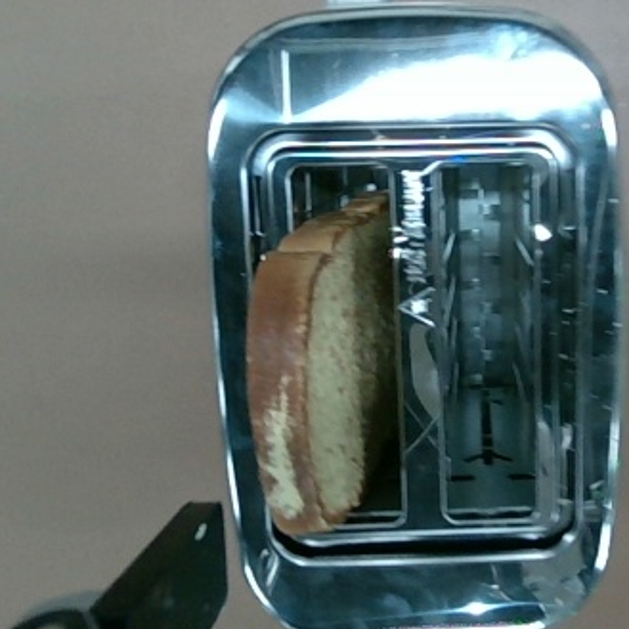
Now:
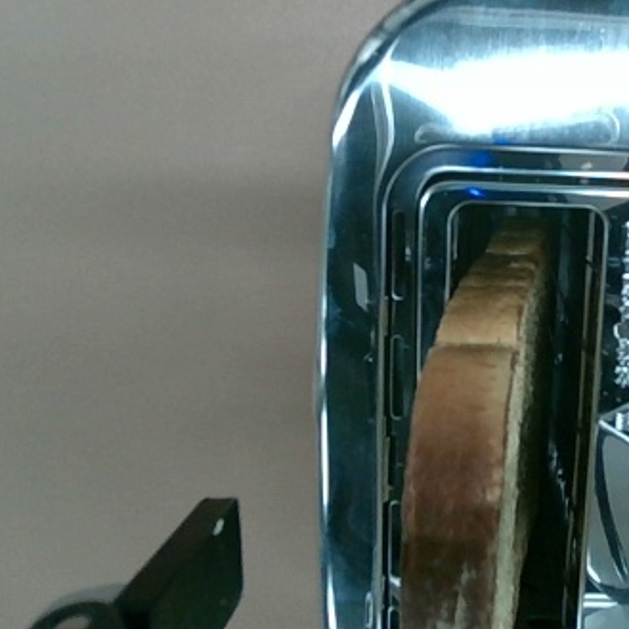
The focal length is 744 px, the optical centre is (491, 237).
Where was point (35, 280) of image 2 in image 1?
[15, 279]
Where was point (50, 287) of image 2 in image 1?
[28, 285]
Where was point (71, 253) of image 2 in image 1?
[44, 255]
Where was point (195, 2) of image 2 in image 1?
[135, 50]
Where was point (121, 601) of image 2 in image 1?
on the gripper
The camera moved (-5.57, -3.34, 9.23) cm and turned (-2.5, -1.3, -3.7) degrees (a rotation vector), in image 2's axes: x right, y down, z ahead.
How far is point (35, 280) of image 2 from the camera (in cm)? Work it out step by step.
In image 1: (15, 279)
Lens distortion: small
Without the rotation = (15, 279) rotated by (2.5, 1.3, 3.7) degrees = (38, 216)
Parallax in y = 216 − 280 = -64 px
Pixels from centre = 216 − 237 = -21 px
Depth = (focal length × move down − pixels from centre × move ahead) ÷ parallax = (744 × (-3.34) − (-21) × 9.23) ÷ (-64) = (-2484.96 − (-193.83)) ÷ (-64) = -2291.13 ÷ (-64) = 35.8 cm
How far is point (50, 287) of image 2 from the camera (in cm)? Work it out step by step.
In image 1: (28, 285)
Lens distortion: small
Without the rotation = (28, 285) rotated by (2.5, 1.3, 3.7) degrees = (50, 223)
Parallax in y = 223 − 287 = -64 px
Pixels from centre = 223 − 237 = -14 px
Depth = (focal length × move down − pixels from centre × move ahead) ÷ parallax = (744 × (-3.34) − (-14) × 9.23) ÷ (-64) = (-2484.96 − (-129.22)) ÷ (-64) = -2355.74 ÷ (-64) = 36.8 cm
